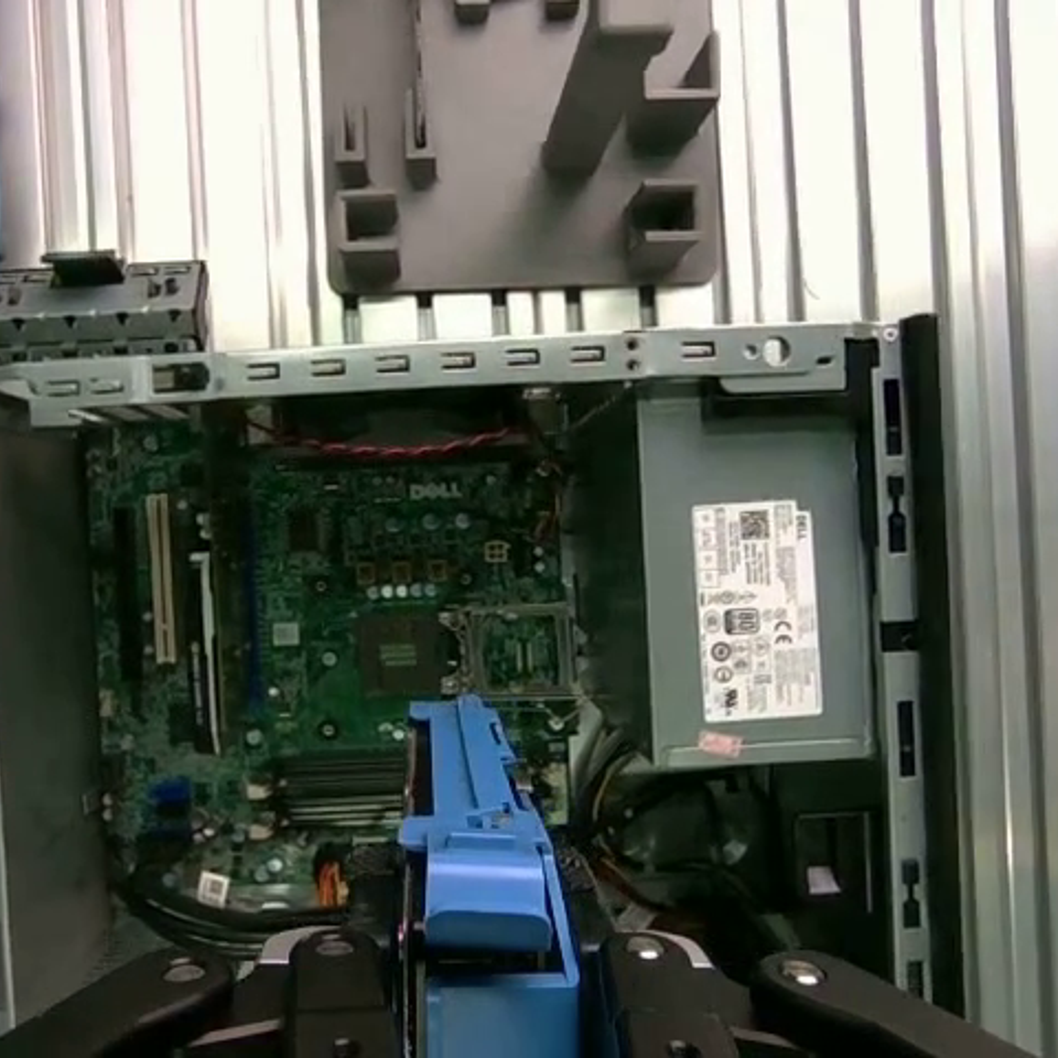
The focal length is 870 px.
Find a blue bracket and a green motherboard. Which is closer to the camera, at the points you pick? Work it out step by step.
Blue bracket: pixel (481, 838), depth ≈ 13.9 cm
Green motherboard: pixel (285, 594), depth ≈ 45.1 cm
Comparison: 13.9 < 45.1
Answer: blue bracket
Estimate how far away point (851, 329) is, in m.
0.294
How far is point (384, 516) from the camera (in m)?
0.450
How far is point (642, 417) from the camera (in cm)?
30.9
